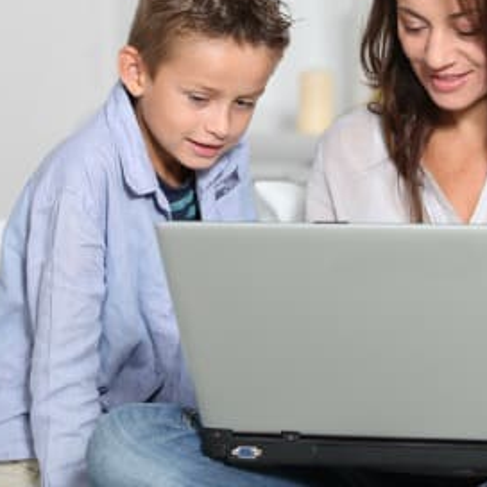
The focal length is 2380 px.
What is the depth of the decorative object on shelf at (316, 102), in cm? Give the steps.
Opposite edges: (319, 68), (314, 136)
Actual size ≈ 13.4 cm
Size in the image = √((319 - 314)² + (136 - 68)²) = 68 px
Distance from the camera = focal length · actual size / size in the image = 2380 · 13.4 / 68 = 469.0 cm
